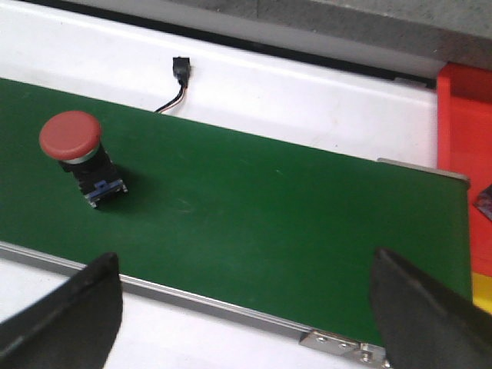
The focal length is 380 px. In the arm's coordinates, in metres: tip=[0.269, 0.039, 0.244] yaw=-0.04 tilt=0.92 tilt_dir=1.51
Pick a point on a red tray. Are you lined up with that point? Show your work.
Red tray: pixel (463, 86)
Where the gripper would land if lowered vertically: (249, 364)
Gap right in the picture ≈ 0.254 m
Gap up in the picture ≈ 0.283 m
Picture right, in the arm's axes = (cos(yaw), sin(yaw)) = (cos(-0.04), sin(-0.04)) = (0.999, -0.040)
Picture up, in the arm's axes = (-sin(yaw), cos(yaw)) = (0.040, 0.999)
Move = gap right × picture right + gap up × picture up = 0.254 × (0.999, -0.040) + 0.283 × (0.040, 0.999) = (0.265, 0.273) m
Target = tip + move = (0.269, 0.039) + (0.265, 0.273) = (0.534, 0.312) m
Length of the move = √(0.265² + 0.273²) = 0.380 m
Lined up (within 0.02 m)? 0.380 ≥ 0.02, so no
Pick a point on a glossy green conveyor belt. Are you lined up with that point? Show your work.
Glossy green conveyor belt: pixel (264, 224)
Where the gripper would land if lowered vertically: (249, 364)
Gap right in the picture ≈ 0.013 m
Gap up in the picture ≈ 0.090 m
Picture right, in the arm's axes = (cos(yaw), sin(yaw)) = (cos(-0.04), sin(-0.04)) = (0.999, -0.040)
Picture up, in the arm's axes = (-sin(yaw), cos(yaw)) = (0.040, 0.999)
Move = gap right × picture right + gap up × picture up = 0.013 × (0.999, -0.040) + 0.090 × (0.040, 0.999) = (0.017, 0.089) m
Target = tip + move = (0.269, 0.039) + (0.017, 0.089) = (0.286, 0.128) m
Length of the move = √(0.017² + 0.089²) = 0.091 m
Lined up (within 0.02 m)? 0.091 ≥ 0.02, so no
